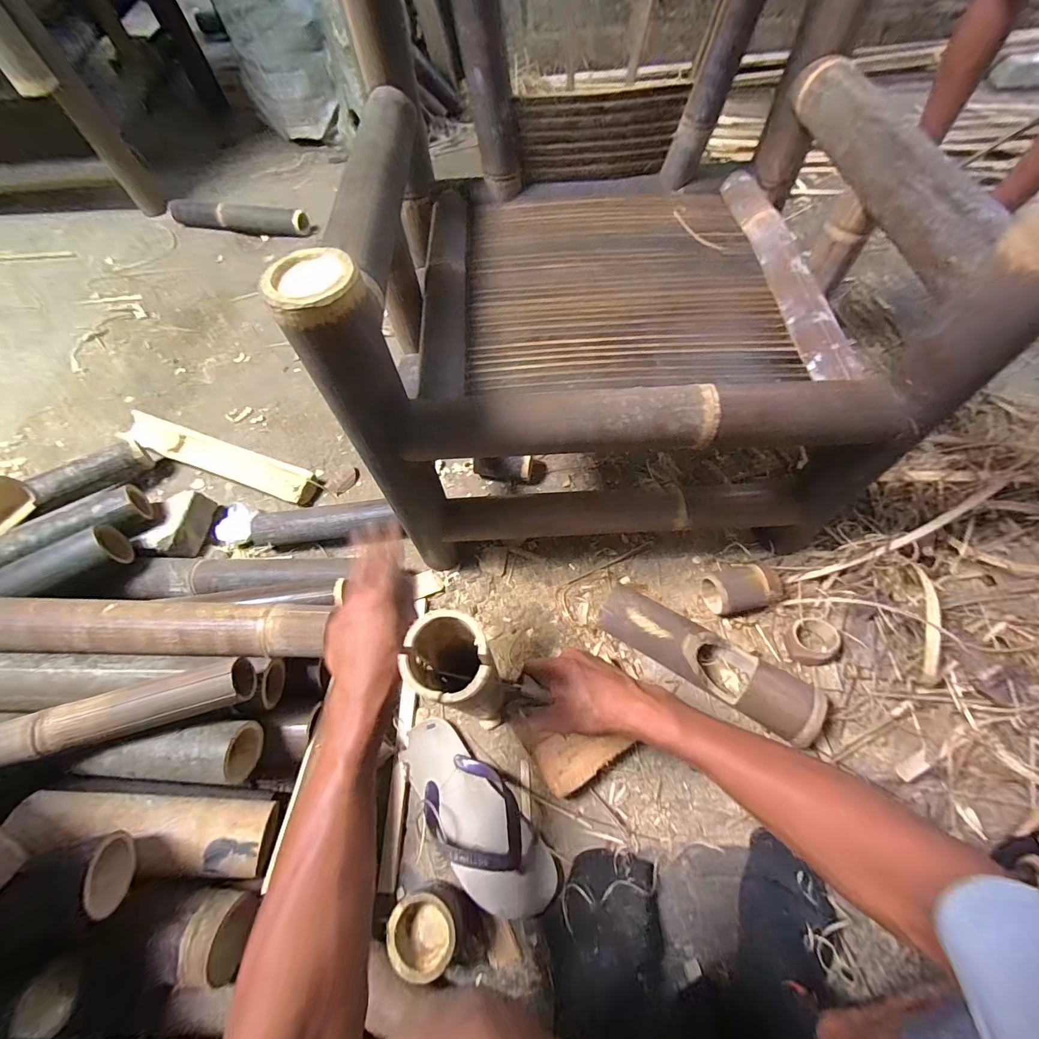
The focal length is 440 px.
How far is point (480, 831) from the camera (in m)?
0.534
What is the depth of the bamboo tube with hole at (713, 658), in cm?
63.4
